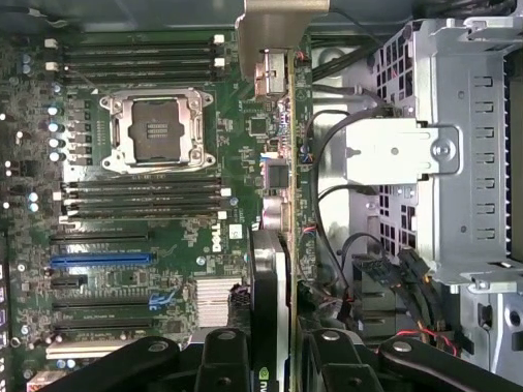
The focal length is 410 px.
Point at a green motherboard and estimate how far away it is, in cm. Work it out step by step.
Position in the image: (162, 199)
Edges: (0, 213), (308, 201)
Apparent size = sqrt((308 - 0)^2 + (213 - 201)^2) = 308 px
Real size ≈ 28.2 cm
Depth = focal length * real size / apparent size = 410 * 28.2 / 308 = 37.5 cm
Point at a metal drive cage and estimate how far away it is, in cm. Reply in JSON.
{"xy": [466, 158], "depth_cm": 30.1}
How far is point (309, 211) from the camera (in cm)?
37.9
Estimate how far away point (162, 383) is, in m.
0.093
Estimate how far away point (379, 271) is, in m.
0.294
